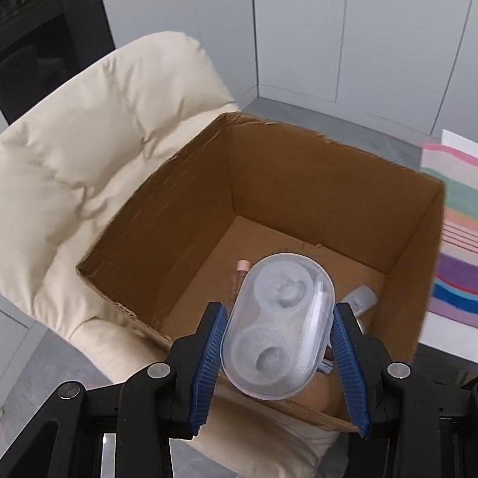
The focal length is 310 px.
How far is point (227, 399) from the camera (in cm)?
32.9
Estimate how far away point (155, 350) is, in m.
0.354
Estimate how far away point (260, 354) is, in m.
0.106
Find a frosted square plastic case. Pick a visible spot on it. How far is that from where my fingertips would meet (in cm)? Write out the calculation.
Where the fingertips would meet: pixel (275, 315), depth ~ 13.1 cm
Frosted square plastic case: pixel (276, 337), depth ~ 10.9 cm
Forward = object depth - fingertip depth = 10.9 - 13.1 = -2.2 cm
Right of the fingertips ~ 0.1 cm
Down from the fingertips ~ 0.3 cm
Distance = sqrt(forward**2 + right**2 + down**2) = sqrt((-2.2)**2 + 0.1**2 + 0.3**2) = 2.2 cm
